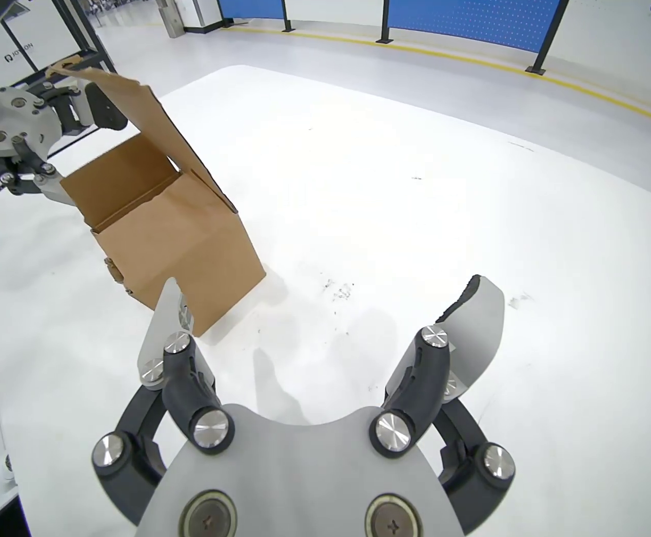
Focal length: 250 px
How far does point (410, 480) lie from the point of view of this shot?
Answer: Approximately 5.2 centimetres.
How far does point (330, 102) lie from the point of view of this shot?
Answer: Approximately 39.6 centimetres.
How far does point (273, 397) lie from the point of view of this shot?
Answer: Approximately 17.5 centimetres.
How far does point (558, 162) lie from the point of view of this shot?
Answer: Approximately 28.0 centimetres.
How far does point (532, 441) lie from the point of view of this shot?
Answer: Approximately 14.8 centimetres.
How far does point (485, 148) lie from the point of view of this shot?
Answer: Approximately 30.2 centimetres.
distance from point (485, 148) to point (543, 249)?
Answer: Best guess: 15.4 centimetres.
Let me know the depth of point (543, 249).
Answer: It's roughly 22.1 centimetres from the lens.
